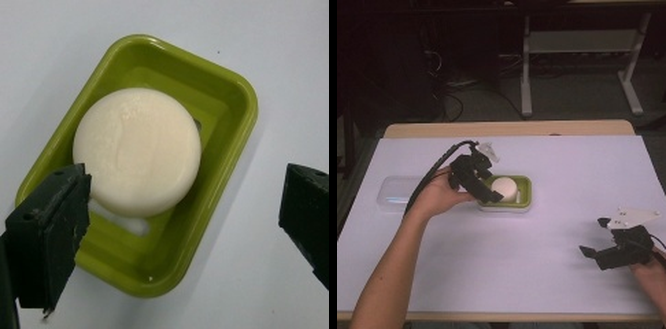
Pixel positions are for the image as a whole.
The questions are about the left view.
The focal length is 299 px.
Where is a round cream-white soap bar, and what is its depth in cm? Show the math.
Pixel: (137, 148)
Edges: (110, 94), (167, 209)
Apparent size = √((167 − 110)² + (209 − 94)²) = 128 px
Physical size ≈ 6.5 cm
Distance from the camera = focal length × physical size / apparent size = 299 × 6.5 / 128 = 15.2 cm
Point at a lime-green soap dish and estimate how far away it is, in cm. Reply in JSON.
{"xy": [225, 96], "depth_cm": 17.9}
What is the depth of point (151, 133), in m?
0.144
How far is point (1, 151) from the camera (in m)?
0.194
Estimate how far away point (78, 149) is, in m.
0.143
